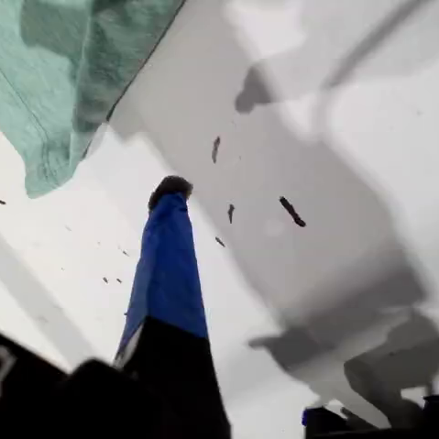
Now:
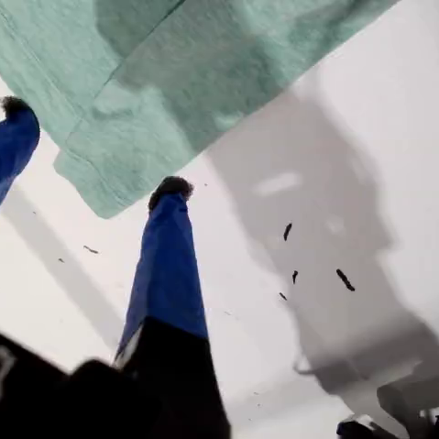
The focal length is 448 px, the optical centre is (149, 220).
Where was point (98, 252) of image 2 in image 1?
[5, 202]
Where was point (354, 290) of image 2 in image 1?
[304, 225]
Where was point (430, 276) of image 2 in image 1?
[399, 198]
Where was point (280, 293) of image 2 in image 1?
[217, 238]
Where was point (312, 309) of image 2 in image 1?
[255, 258]
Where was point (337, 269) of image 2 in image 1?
[281, 197]
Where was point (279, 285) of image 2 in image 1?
[214, 227]
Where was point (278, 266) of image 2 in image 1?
[209, 200]
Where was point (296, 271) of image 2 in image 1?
[232, 205]
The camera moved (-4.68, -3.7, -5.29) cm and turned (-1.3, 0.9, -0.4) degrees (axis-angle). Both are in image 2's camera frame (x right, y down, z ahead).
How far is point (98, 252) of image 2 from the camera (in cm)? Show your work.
In image 1: (5, 202)
Lens distortion: small
Without the rotation = (5, 202) rotated by (1.3, -0.9, 0.4) degrees = (-3, 191)
Parallax in x = -3 − 98 = -101 px
Pixels from centre = -3 − 149 = -152 px
Depth = (focal length × move right − pixels from centre × move ahead) / parallax = (448 × (-4.68) − (-152) × (-5.29)) / (-101) = (-2096.64 − 804.08) / (-101) = -2900.72 / (-101) = 28.7 cm
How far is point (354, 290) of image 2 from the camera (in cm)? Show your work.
In image 1: (304, 225)
Lens distortion: small
Without the rotation = (304, 225) rotated by (1.3, -0.9, 0.4) degrees = (296, 216)
Parallax in y = 216 − 290 = -74 px
Pixels from centre = 216 − 220 = -4 px
Depth = (focal length × move down − pixels from centre × move ahead) / parallax = (448 × (-3.7) − (-4) × (-5.29)) / (-74) = (-1657.6 − 21.16) / (-74) = -1678.76 / (-74) = 22.7 cm
